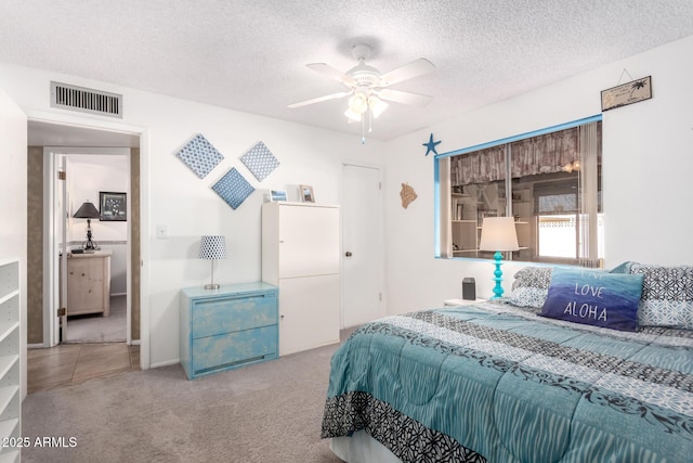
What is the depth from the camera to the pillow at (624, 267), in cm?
232.9
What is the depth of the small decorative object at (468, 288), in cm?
338.9
